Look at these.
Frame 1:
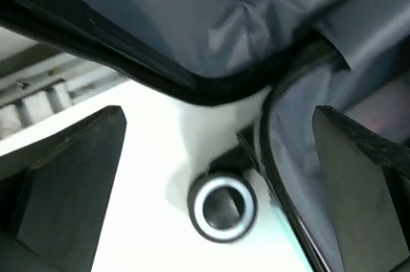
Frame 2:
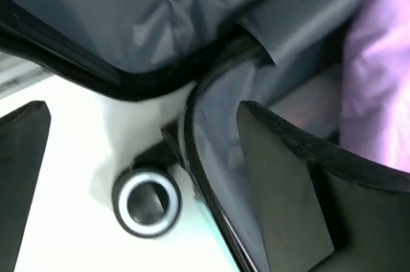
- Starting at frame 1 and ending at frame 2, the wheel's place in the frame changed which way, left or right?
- left
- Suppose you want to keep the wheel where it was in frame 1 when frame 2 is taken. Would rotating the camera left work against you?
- no
